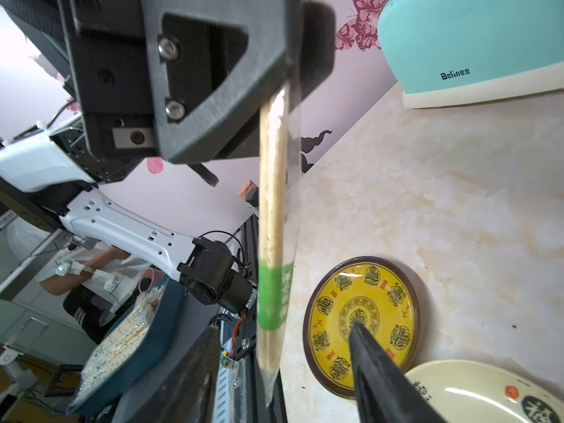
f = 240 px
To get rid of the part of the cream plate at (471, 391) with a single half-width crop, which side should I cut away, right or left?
right
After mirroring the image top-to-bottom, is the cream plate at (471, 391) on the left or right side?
right
